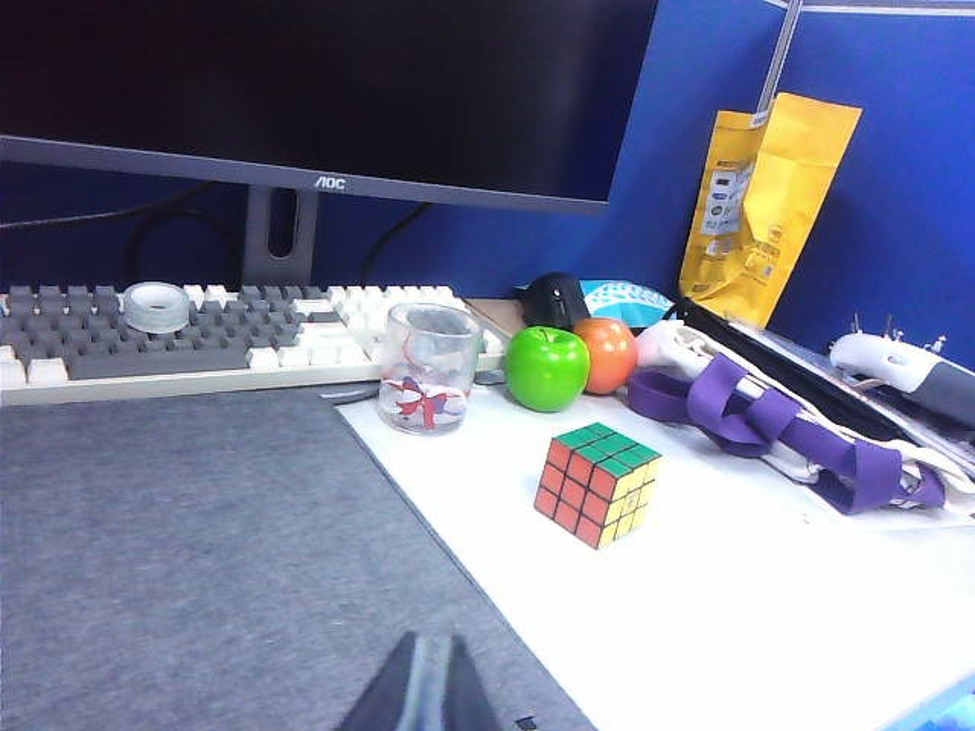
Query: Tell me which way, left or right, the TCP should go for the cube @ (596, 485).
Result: right
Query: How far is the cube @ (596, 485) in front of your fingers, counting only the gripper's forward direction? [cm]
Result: 29.0
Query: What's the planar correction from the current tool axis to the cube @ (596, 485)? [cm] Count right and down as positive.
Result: [6.8, 20.3]
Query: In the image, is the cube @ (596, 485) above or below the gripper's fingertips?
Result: above
